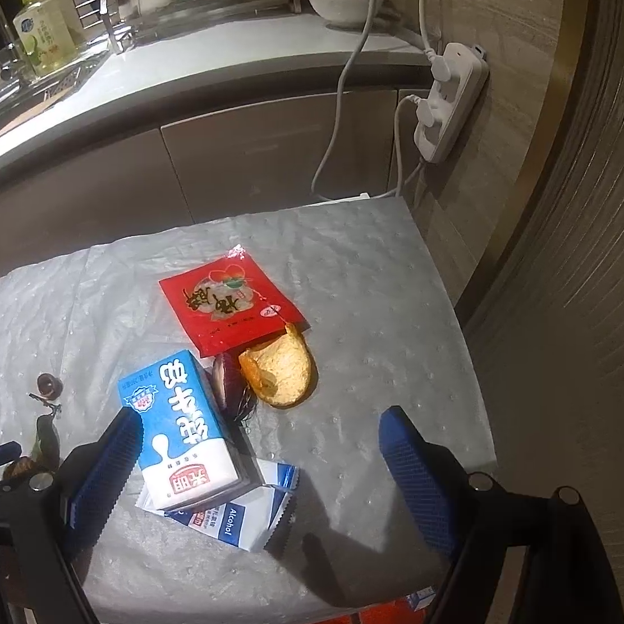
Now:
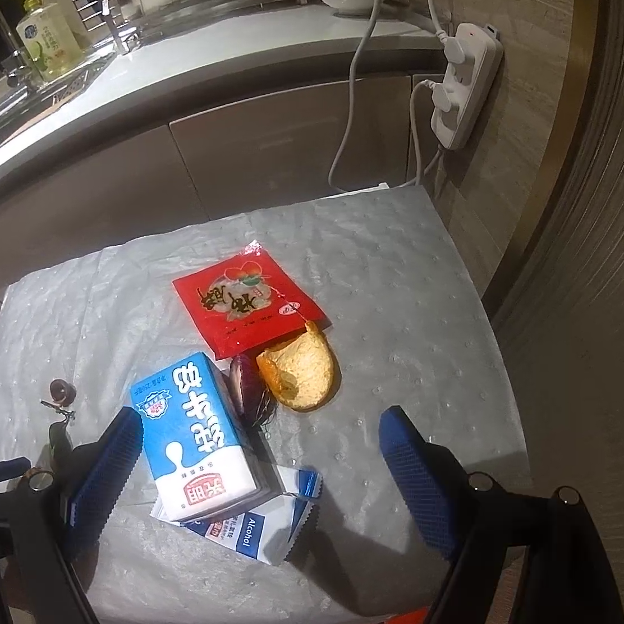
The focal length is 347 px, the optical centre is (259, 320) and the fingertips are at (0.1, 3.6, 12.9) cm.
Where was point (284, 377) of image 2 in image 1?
[264, 376]
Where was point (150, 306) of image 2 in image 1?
[136, 304]
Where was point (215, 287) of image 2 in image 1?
[200, 288]
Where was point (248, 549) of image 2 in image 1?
[229, 537]
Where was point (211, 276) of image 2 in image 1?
[196, 278]
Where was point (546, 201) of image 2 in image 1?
[520, 214]
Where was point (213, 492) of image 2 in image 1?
[197, 482]
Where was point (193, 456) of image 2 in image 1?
[178, 448]
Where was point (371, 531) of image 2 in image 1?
[346, 522]
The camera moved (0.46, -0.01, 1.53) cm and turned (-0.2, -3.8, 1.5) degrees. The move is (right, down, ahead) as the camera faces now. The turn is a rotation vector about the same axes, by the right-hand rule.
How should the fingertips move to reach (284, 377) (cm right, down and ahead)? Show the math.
Match in image 1: (264, 376)
Lens distortion: small
Without the rotation = (264, 376) rotated by (0.2, 3.8, -1.5) degrees = (289, 374)
Parallax in x = 289 − 284 = 5 px, too small to triangulate
Depth ≈ 25.4 cm
Right of the camera = (x − centre x) × depth / focal length = (284 − 259) × 25.4 / 347 = 1.8 cm
Down from the camera = (y − centre y) × depth / focal length = (377 − 320) × 25.4 / 347 = 4.2 cm
Offset = (right, down, depth) − fingertips = (1.8, 4.2, 25.4) − (0.1, 3.6, 12.9) = (1.7, 0.6, 12.5) cm
Between the fingers? no
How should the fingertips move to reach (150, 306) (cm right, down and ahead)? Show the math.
Match in image 1: (136, 304)
Lens distortion: too large to triangulate
Depth ≈ 32.9 cm
Right of the camera ≈ -10.8 cm
Down from the camera ≈ -1.3 cm
Offset = (right, down, depth) − fingertips = (-10.8, -1.3, 32.9) − (0.1, 3.6, 12.9) = (-10.9, -4.9, 20.0) cm
Between the fingers? no
